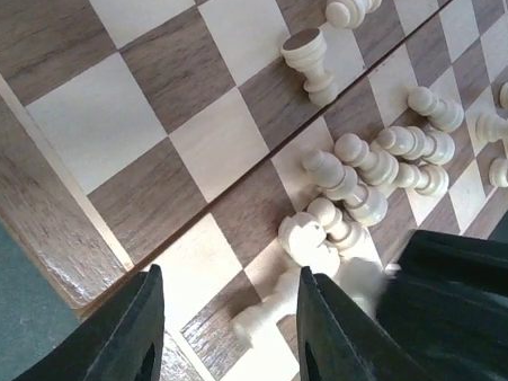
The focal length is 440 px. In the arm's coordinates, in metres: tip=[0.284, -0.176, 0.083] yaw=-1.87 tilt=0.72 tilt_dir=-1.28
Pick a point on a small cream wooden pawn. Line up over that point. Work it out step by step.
Small cream wooden pawn: at (446, 114)
Spot straight below the gripper: (137, 239)
Offset right in the image ~ 0.146 m
Offset up in the image ~ 0.038 m
Image right, in the arm's axes = (cos(yaw), sin(yaw)) = (cos(-1.87), sin(-1.87)) = (-0.295, -0.956)
Image up, in the arm's axes = (-sin(yaw), cos(yaw)) = (0.956, -0.295)
Move = offset right * image right + offset up * image up = 0.146 * (-0.295, -0.956) + 0.038 * (0.956, -0.295) = (-0.007, -0.151) m
Goal = tip + move = (0.284, -0.176) + (-0.007, -0.151) = (0.277, -0.327) m
Distance to move = sqrt((-0.007)**2 + (-0.151)**2) = 0.151 m
Lined up to begin with (within 0.02 m)? 0.151 >= 0.02, so no
